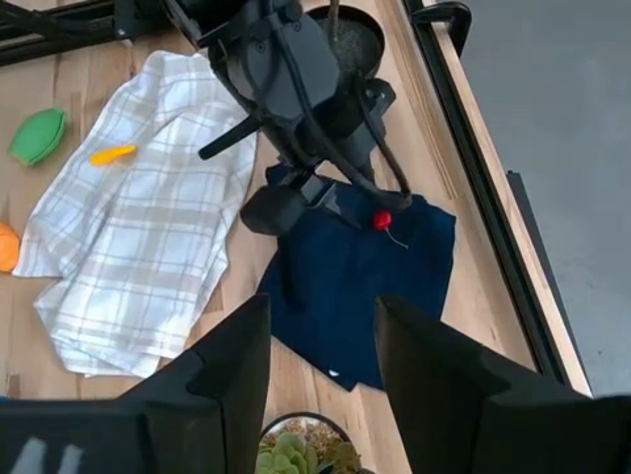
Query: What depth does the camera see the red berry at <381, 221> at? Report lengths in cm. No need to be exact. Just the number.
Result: 50
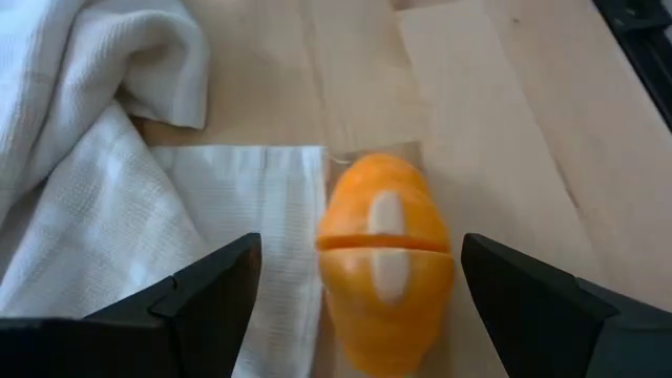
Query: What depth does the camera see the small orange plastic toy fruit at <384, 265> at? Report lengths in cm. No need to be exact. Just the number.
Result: 9
